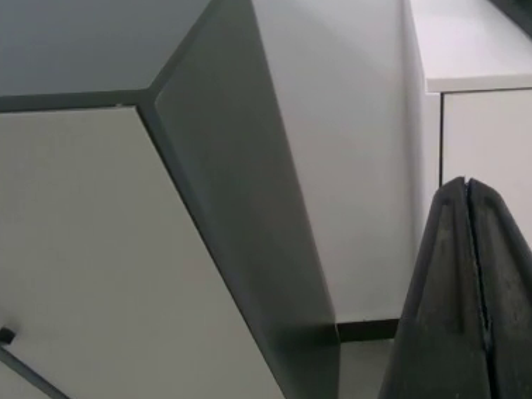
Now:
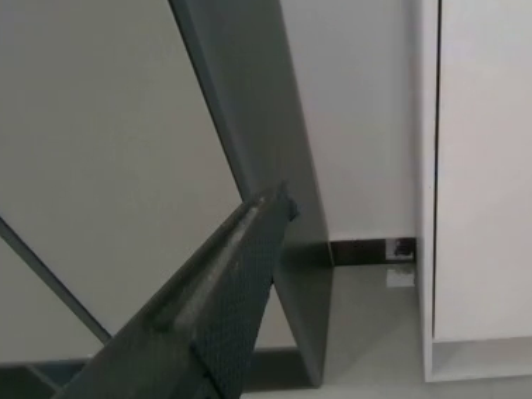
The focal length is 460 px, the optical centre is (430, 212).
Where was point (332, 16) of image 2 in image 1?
[334, 147]
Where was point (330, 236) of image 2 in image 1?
[336, 318]
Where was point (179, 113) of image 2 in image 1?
[201, 305]
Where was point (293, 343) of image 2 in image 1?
out of view
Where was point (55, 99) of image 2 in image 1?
[92, 301]
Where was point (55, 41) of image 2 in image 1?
[93, 268]
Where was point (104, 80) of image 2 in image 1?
[135, 289]
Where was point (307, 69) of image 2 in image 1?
[311, 189]
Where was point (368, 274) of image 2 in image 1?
[373, 348]
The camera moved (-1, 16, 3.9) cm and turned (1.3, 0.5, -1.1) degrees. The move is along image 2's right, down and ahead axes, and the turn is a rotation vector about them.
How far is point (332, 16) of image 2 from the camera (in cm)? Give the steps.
In image 1: (334, 147)
Lens distortion: small
Without the rotation = (334, 147) rotated by (-1.3, -0.5, 1.1) degrees = (331, 156)
Disparity in y = 156 - 16 = 140 px
Pixels from centre = 156 - 212 = -56 px
Depth = (focal length * move down - pixels from centre * move ahead) / disparity = (460 * 16 - (-56) * 3.9) / 140 = (7360 - (-218.4)) / 140 = 7578.4 / 140 = 54.1 cm
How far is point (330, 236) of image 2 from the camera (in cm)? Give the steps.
In image 1: (336, 318)
Lens distortion: small
Without the rotation = (336, 318) rotated by (-1.3, -0.5, 1.1) degrees = (329, 327)
Disparity in y = 327 - 236 = 91 px
Pixels from centre = 327 - 212 = 115 px
Depth = (focal length * move down - pixels from centre * move ahead) / disparity = (460 * 16 - 115 * 3.9) / 91 = (7360 - 448.5) / 91 = 6911.5 / 91 = 76.0 cm
